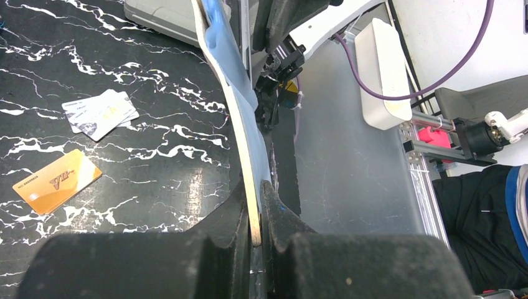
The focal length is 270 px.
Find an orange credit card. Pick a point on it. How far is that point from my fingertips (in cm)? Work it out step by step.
Where the fingertips would meet: pixel (254, 184), depth ≈ 14.9 cm
Orange credit card: pixel (59, 180), depth ≈ 38.2 cm
Forward = object depth − fingertip depth = 38.2 − 14.9 = 23.3 cm
Right of the fingertips ≈ -28.4 cm
Down from the fingertips ≈ 2.4 cm
Total distance = √(forward² + right² + down²) = √(23.3² + (-28.4)² + 2.4²) = 36.8 cm
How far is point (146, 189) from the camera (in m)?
0.437
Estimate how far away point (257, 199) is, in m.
0.105
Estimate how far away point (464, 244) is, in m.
0.843
